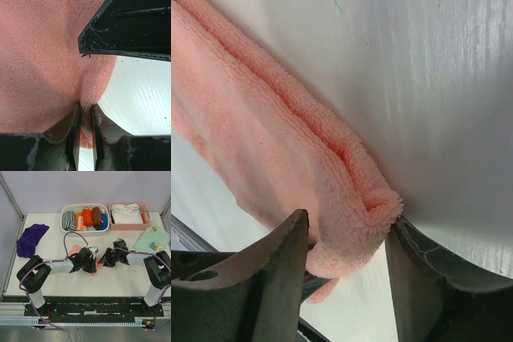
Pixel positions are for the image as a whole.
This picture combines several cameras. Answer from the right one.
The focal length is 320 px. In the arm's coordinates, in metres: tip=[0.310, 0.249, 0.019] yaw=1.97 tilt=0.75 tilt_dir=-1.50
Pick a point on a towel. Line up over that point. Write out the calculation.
Towel: pixel (259, 133)
Going straight down, the gripper lands at: (345, 214)
Offset right in the picture ≈ -0.057 m
Offset up in the picture ≈ 0.023 m
Picture right, in the arm's axes = (cos(yaw), sin(yaw)) = (cos(1.97), sin(1.97)) = (-0.389, 0.921)
Picture up, in the arm's axes = (-sin(yaw), cos(yaw)) = (-0.921, -0.389)
Move = offset right * picture right + offset up * picture up = -0.057 * (-0.389, 0.921) + 0.023 * (-0.921, -0.389) = (0.001, -0.061) m
Target = tip + move = (0.310, 0.249) + (0.001, -0.061) = (0.311, 0.188) m
Length of the move = sqrt(0.001^2 + (-0.061)^2) = 0.061 m
Lined up to begin with (within 0.02 m)? 0.061 >= 0.02, so no
